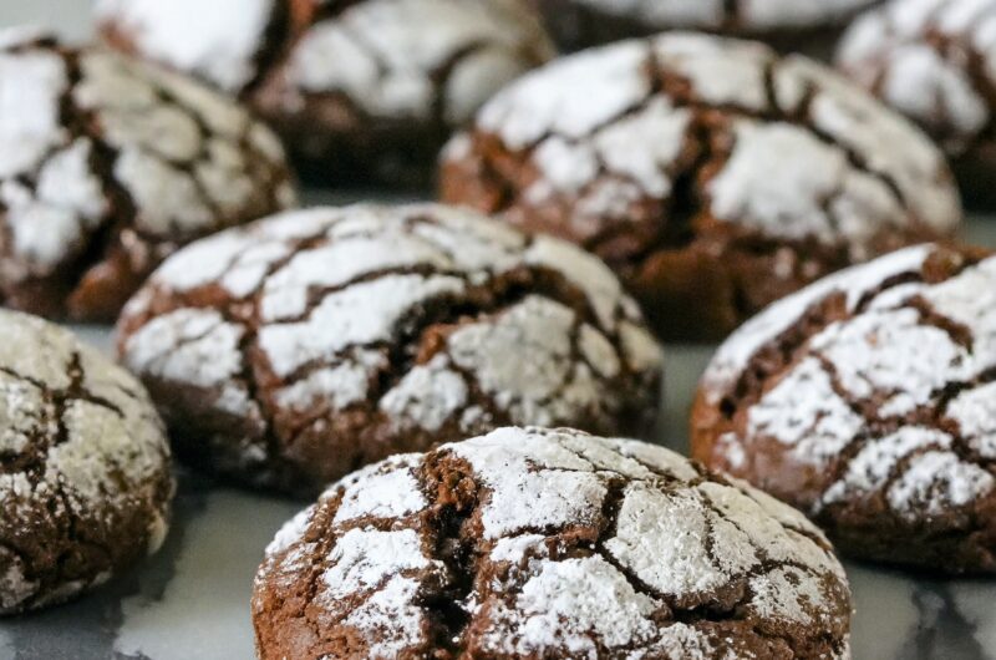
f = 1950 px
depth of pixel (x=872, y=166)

25.4 cm

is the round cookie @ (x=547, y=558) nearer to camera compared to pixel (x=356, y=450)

yep

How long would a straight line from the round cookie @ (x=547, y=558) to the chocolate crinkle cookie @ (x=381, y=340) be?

4.9 cm

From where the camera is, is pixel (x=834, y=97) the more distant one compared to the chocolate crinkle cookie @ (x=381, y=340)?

yep

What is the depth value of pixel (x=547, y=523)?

17.6 cm

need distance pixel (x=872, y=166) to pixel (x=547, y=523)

9.8 cm

